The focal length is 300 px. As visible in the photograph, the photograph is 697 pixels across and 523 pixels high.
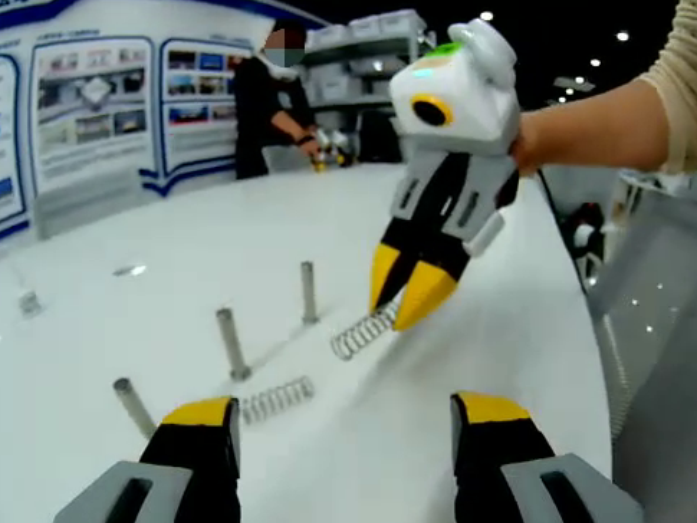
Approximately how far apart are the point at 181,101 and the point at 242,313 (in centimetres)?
233.4

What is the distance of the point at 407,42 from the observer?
199.6 cm

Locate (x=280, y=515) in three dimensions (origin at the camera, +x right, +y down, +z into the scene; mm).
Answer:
(-33, 130, 113)

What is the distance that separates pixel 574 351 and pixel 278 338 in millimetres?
270

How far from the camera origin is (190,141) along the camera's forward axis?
2039mm

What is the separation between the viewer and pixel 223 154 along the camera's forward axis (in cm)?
234.8

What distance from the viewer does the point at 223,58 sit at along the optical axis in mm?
2027

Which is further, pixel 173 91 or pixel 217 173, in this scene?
pixel 217 173

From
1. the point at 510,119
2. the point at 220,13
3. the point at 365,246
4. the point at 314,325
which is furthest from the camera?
the point at 220,13

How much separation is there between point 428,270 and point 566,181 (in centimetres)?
128.7

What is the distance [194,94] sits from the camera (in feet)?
6.336

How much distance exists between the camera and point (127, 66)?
136.4cm

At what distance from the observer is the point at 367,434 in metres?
0.165

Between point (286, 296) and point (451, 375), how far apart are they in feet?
0.629

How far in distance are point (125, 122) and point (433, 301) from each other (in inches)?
90.25

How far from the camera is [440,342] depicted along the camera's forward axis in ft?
0.810

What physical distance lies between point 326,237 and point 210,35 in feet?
8.270

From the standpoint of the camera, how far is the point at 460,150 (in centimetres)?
18.4

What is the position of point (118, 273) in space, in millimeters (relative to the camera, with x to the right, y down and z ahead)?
(-355, 21, 375)

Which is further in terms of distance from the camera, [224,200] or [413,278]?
[224,200]

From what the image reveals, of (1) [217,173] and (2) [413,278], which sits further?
(1) [217,173]

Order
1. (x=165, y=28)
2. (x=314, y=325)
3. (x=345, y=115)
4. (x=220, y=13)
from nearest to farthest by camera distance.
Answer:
(x=314, y=325) < (x=165, y=28) < (x=220, y=13) < (x=345, y=115)

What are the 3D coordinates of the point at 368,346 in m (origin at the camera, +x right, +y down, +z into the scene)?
(0.017, 0.071, 0.246)
